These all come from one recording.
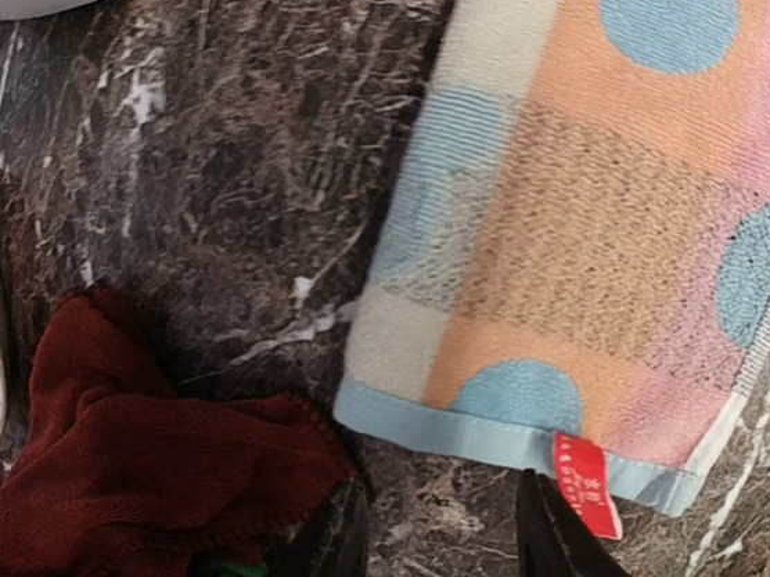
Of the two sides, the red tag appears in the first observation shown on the right.
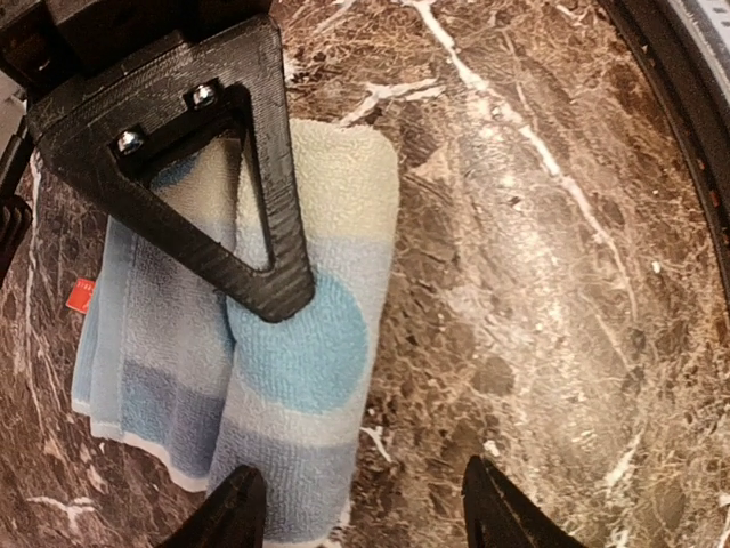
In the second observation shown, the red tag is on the left.
